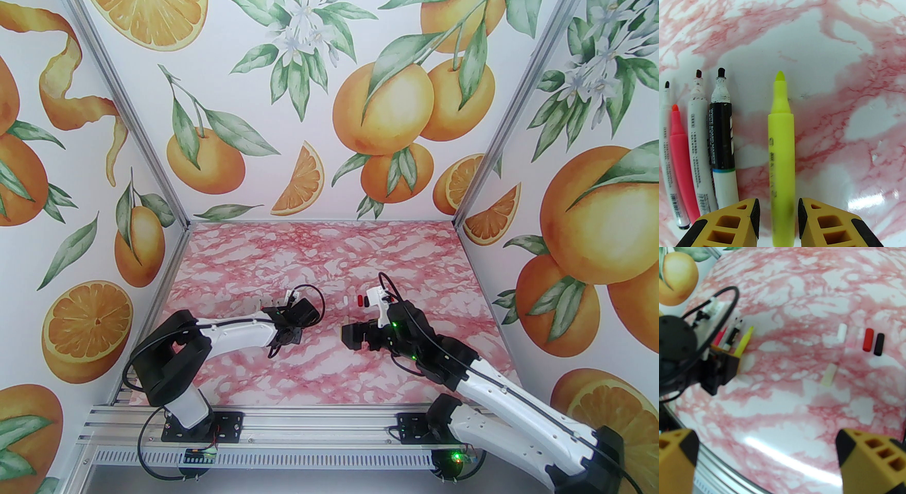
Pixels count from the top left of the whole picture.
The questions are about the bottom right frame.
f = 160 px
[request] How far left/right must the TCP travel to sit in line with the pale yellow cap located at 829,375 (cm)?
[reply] Maybe 9.7 cm right.
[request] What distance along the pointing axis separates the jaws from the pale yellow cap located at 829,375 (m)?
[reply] Roughly 0.152 m ahead of the tips.
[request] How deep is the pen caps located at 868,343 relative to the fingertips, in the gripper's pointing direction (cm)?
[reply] Close to 15.1 cm.
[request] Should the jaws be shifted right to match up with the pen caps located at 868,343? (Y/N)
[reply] Y.
